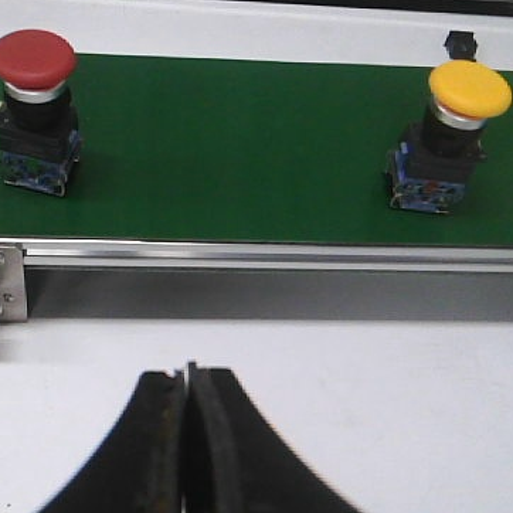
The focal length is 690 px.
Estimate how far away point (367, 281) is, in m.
0.435
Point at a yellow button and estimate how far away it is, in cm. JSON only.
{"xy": [472, 89], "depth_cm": 33.1}
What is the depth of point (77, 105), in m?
0.403
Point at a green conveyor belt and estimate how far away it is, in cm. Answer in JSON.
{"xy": [258, 152], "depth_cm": 39.3}
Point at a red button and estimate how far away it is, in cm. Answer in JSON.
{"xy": [31, 60], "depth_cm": 31.0}
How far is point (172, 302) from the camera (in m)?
0.410
